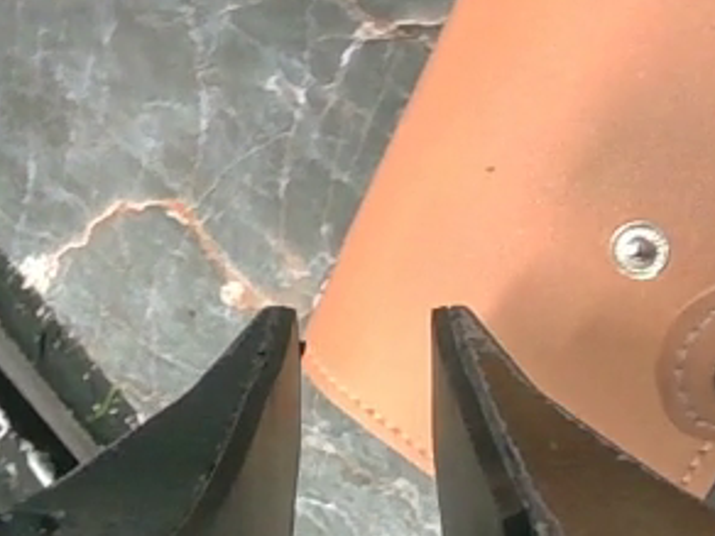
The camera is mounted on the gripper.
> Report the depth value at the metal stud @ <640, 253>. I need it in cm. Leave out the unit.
16.0
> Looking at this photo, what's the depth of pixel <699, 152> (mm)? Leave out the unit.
154
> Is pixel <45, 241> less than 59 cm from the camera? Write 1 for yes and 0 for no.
1
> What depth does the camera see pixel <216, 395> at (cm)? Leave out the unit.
10.7
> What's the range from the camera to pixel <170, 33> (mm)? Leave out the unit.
246
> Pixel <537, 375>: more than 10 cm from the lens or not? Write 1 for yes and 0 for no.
1
